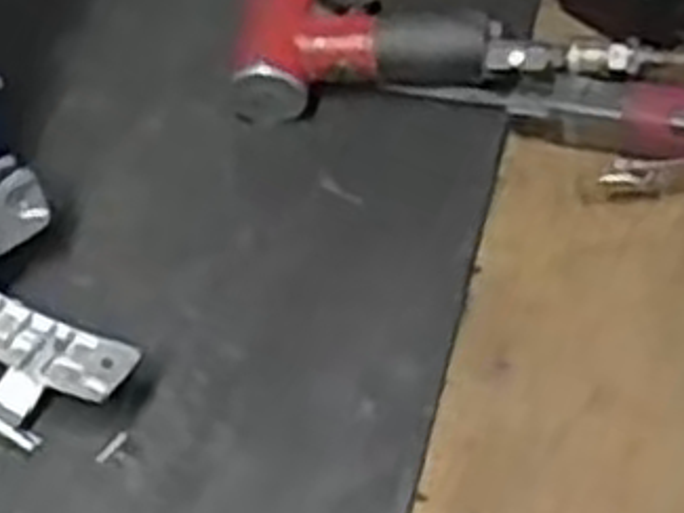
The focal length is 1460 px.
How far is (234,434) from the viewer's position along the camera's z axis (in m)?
0.638

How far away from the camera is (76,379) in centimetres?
62.2

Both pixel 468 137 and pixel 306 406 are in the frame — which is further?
pixel 468 137

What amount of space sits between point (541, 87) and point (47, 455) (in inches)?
11.56

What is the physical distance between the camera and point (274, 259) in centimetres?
70.1

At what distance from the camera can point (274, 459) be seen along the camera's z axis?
2.062 ft

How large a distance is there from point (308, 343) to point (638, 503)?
0.538 ft

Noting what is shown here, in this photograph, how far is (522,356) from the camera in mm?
640

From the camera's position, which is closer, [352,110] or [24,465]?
[24,465]

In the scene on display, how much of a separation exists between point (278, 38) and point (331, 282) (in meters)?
0.139

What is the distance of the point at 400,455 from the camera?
61.5 cm

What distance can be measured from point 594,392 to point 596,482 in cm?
4.4

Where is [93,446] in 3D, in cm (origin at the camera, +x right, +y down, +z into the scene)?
(-10.9, 8.3, 63.9)

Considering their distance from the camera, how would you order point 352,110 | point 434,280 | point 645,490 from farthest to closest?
point 352,110 > point 434,280 > point 645,490

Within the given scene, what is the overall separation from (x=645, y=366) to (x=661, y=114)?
0.420 feet

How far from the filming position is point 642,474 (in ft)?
1.953

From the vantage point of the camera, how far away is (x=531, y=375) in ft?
2.081

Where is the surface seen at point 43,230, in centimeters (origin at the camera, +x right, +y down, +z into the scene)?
(-14.1, -1.2, 68.7)

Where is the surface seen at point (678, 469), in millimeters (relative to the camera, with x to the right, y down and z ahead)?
(137, 87, 594)

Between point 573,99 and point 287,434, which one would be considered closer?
point 287,434

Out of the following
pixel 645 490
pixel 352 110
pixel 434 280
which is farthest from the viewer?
pixel 352 110

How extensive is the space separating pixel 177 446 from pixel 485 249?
0.168 m

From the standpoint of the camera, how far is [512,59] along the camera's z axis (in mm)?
722
